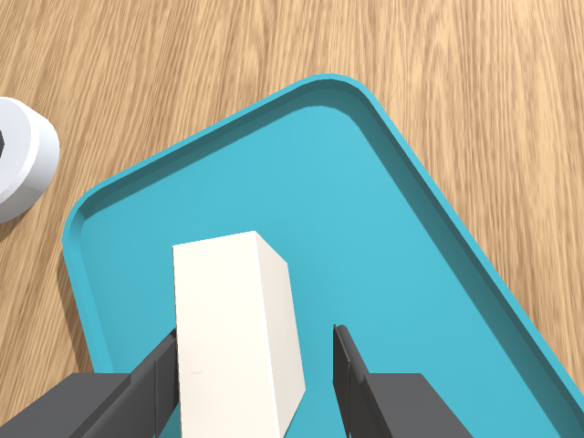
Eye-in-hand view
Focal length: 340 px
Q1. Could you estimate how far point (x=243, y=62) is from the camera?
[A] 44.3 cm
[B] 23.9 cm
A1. [B]

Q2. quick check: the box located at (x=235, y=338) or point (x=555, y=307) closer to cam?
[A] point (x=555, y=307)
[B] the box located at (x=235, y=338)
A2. [B]

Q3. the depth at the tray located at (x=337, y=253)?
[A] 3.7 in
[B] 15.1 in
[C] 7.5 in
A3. [C]

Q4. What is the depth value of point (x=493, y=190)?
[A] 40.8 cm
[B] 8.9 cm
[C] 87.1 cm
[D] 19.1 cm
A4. [D]

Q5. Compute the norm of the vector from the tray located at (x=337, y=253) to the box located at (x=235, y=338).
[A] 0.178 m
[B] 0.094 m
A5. [B]

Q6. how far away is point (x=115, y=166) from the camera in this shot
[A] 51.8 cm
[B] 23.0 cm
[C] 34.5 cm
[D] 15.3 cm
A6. [B]

